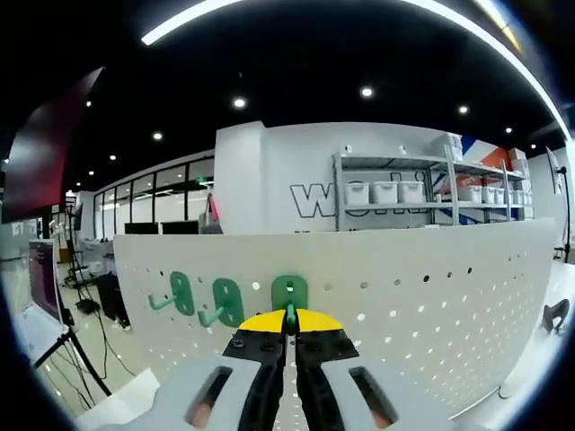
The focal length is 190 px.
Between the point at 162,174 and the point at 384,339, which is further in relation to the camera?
the point at 162,174

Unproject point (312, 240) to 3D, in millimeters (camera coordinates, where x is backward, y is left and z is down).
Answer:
(-126, -14, 12)

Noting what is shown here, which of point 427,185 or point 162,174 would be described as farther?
point 162,174

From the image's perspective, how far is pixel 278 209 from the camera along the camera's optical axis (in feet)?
8.592

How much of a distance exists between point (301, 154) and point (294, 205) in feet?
2.393

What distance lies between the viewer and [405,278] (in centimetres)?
11.5

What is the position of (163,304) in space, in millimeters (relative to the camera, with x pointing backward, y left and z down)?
(-121, 105, 69)

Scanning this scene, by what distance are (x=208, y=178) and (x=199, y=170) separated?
311 mm

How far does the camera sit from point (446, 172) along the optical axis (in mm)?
2143

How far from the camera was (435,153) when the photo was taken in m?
2.046

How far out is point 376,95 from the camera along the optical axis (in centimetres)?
208.2

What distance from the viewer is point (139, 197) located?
11.890 ft

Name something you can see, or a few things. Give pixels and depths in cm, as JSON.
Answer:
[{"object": "green hook", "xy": [288, 297], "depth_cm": 12.4}, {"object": "white pegboard", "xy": [431, 278], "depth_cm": 11.1}]

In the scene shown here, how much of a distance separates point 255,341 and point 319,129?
2878mm

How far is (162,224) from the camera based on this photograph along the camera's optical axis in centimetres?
307.8

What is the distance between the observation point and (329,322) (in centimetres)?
9.0

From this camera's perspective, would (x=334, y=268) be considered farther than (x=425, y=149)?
No

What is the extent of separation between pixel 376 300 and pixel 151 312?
0.234 meters
